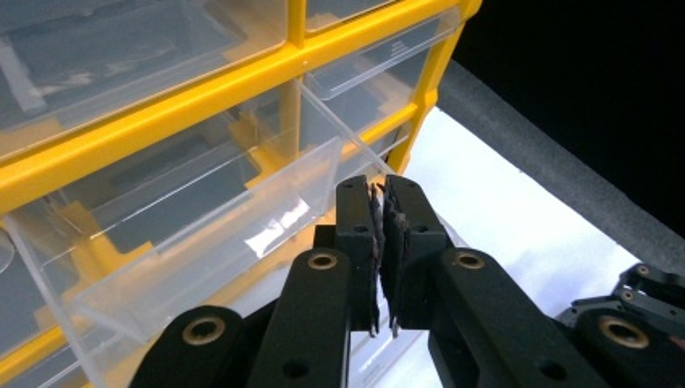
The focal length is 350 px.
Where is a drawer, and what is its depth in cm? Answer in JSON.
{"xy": [231, 227], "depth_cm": 14.1}
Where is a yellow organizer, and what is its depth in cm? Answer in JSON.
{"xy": [39, 170], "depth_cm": 10.7}
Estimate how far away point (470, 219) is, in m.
0.37
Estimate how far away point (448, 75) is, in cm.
140.1
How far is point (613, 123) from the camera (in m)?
1.05
